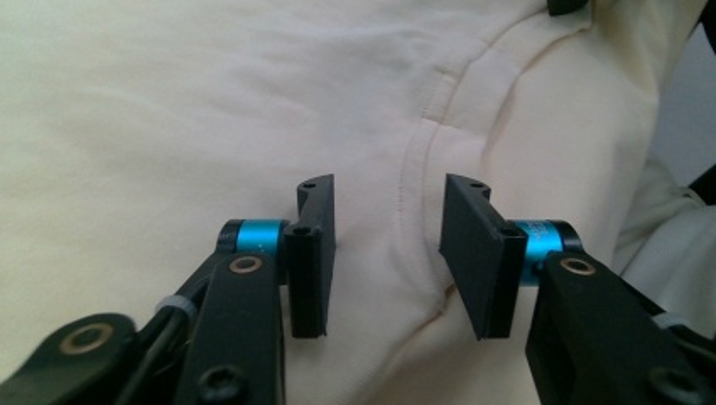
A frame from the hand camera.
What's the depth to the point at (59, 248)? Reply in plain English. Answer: From the lens, the point at (59, 248) is about 3.7 inches away.
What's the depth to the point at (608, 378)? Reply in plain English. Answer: From the lens, the point at (608, 378) is about 1.9 inches away.
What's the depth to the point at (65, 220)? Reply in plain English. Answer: From the lens, the point at (65, 220) is about 3.8 inches away.
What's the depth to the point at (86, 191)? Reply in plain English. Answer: From the lens, the point at (86, 191) is about 4.0 inches away.
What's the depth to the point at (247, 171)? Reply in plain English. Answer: From the lens, the point at (247, 171) is about 4.4 inches away.
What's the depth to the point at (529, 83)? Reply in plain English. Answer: From the lens, the point at (529, 83) is about 5.9 inches away.
